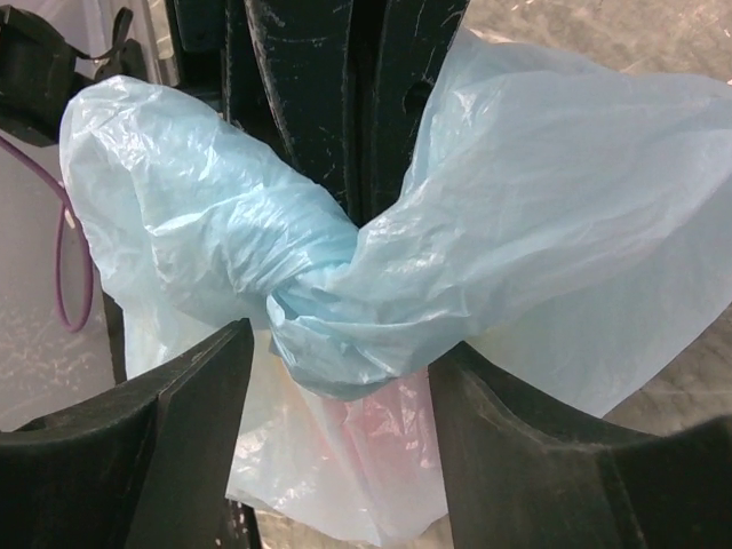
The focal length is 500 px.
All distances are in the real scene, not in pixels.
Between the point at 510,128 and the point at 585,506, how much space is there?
0.08m

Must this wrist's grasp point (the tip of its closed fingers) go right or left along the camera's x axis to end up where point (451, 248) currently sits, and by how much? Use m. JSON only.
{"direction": "right", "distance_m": 0.028}

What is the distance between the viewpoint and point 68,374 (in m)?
0.48

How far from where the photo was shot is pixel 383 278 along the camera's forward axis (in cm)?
11.0

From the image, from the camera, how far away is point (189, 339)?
16.8cm

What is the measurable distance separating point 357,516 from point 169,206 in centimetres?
14.9

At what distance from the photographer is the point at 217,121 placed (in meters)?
0.13

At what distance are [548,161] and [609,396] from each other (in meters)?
0.09

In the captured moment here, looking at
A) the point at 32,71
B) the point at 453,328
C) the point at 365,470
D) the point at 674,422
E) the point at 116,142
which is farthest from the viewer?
the point at 32,71

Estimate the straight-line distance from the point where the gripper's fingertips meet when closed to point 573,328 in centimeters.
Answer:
7.3

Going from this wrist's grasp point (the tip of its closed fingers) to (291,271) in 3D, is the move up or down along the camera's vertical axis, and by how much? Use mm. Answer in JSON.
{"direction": "up", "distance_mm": 19}

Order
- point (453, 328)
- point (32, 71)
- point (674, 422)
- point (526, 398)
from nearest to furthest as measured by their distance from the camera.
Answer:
point (526, 398) → point (453, 328) → point (674, 422) → point (32, 71)

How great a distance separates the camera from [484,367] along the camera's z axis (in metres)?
0.11

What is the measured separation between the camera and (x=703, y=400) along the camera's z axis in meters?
0.23

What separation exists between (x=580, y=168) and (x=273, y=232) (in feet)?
0.24

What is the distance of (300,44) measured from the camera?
0.328 ft

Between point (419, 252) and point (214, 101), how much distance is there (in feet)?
0.28

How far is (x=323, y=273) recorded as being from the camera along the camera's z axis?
115 mm

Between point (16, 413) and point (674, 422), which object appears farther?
point (16, 413)

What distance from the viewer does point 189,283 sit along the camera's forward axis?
13.3 centimetres

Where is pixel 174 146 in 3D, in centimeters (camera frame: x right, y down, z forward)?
(-5.1, -3.4, 13.0)

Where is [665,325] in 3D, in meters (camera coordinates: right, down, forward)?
(0.093, 0.016, 0.156)

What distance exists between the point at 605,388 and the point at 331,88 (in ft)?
0.41

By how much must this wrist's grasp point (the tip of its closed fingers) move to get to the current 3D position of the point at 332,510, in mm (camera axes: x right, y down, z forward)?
(-6, 83, 62)

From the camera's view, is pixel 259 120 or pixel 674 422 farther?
pixel 674 422

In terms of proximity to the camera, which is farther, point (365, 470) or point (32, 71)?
point (32, 71)

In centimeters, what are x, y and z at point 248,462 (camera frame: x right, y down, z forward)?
(-5.1, 8.1, 21.3)
